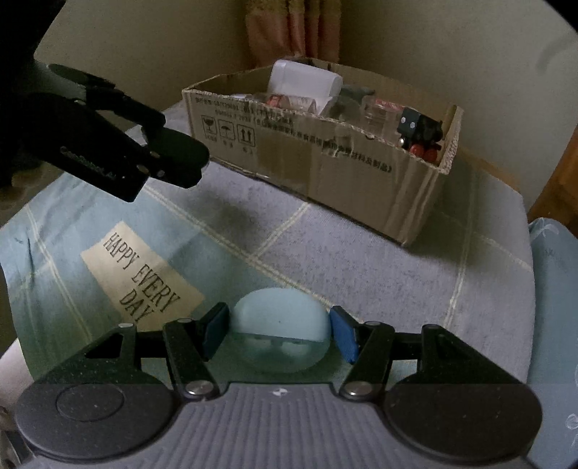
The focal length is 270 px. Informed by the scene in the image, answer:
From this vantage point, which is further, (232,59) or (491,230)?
(232,59)

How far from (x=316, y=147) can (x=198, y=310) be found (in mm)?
142

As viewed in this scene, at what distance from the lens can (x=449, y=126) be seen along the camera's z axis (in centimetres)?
30.0

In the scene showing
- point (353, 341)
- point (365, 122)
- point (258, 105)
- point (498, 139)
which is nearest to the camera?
point (353, 341)

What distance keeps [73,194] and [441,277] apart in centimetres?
38.6

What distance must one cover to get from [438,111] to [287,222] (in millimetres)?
289

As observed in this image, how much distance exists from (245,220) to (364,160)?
0.106 m

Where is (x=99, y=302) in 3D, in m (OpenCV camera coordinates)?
(-0.135, 0.041, 0.165)

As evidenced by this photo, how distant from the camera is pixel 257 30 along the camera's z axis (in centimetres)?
52.0

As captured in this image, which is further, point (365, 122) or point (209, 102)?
point (365, 122)

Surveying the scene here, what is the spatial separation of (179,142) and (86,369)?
0.584 ft

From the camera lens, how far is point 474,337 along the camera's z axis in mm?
154

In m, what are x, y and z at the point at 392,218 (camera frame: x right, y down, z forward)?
(0.083, -0.022, 0.188)

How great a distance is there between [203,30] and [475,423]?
760 mm

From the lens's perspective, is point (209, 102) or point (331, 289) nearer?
point (331, 289)

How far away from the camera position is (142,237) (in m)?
0.206

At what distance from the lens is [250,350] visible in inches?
4.85

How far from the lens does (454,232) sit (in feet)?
0.720

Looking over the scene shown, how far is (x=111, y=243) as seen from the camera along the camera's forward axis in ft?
0.660

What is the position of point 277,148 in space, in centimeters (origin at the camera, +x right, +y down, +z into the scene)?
(-0.3, -8.2, 21.1)

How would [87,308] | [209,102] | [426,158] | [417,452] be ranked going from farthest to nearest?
1. [426,158]
2. [209,102]
3. [87,308]
4. [417,452]

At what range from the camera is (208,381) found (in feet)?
0.192

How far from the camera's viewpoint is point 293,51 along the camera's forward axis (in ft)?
1.759
